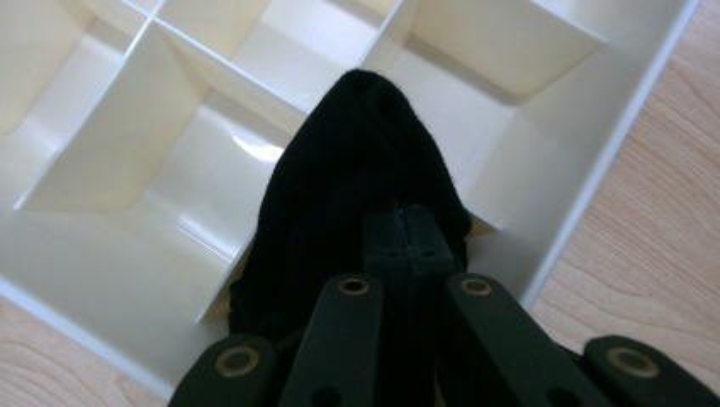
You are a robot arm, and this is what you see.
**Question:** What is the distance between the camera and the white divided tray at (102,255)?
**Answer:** 10.2 cm

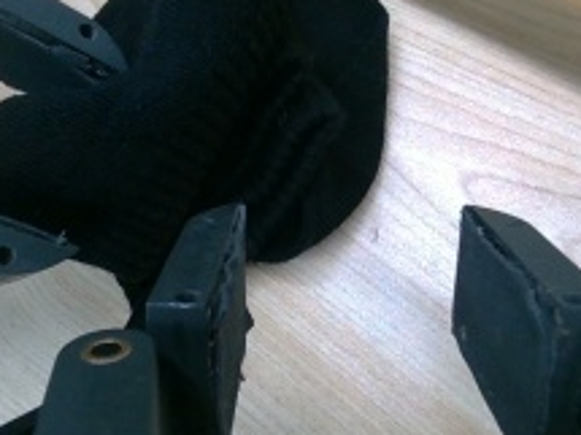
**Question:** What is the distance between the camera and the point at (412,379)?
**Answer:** 13.6 cm

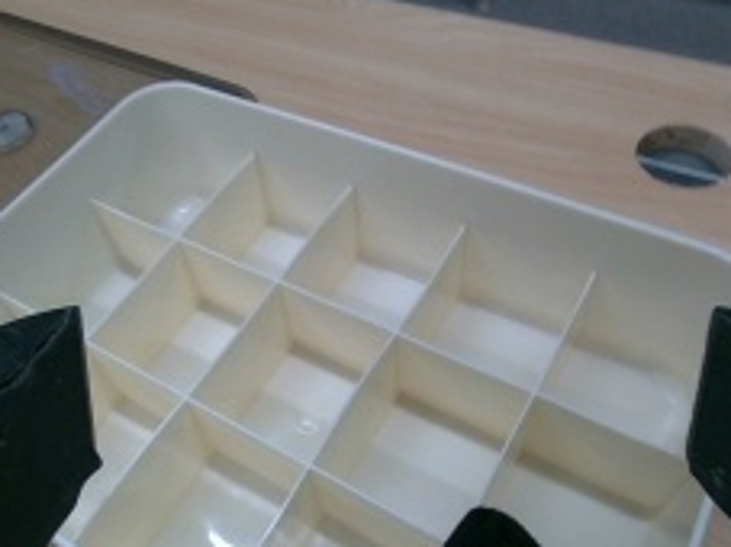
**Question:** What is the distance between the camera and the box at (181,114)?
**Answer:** 34.5 cm

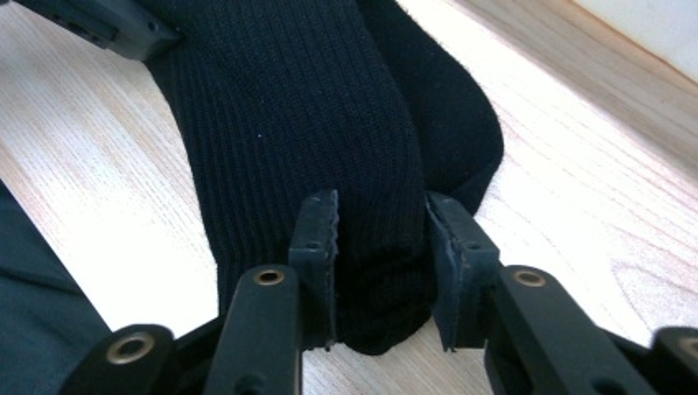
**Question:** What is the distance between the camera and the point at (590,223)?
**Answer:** 11.0 cm

